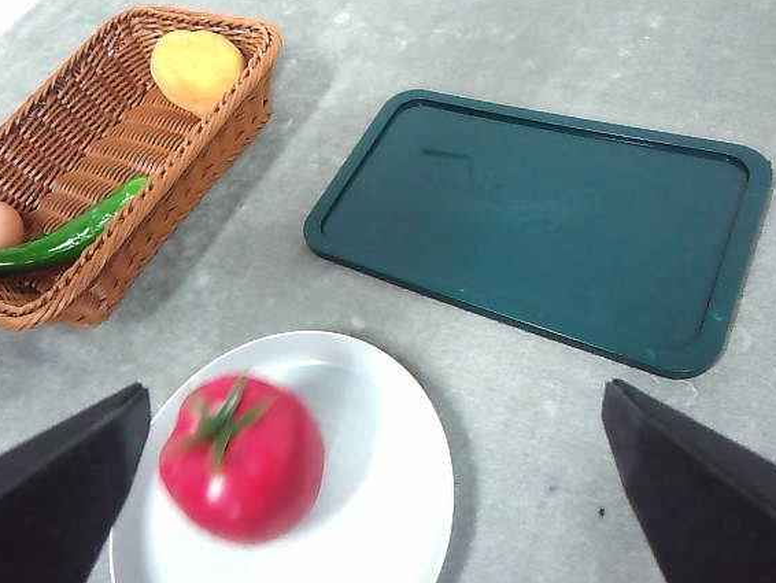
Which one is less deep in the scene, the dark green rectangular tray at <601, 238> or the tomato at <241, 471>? tomato
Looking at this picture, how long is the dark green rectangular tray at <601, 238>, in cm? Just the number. 26.7
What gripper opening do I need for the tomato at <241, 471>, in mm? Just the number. 80
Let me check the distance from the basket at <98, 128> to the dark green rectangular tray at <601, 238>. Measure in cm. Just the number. 43.8
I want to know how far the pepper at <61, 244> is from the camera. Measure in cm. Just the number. 44.1
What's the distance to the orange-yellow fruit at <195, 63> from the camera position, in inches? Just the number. 18.8
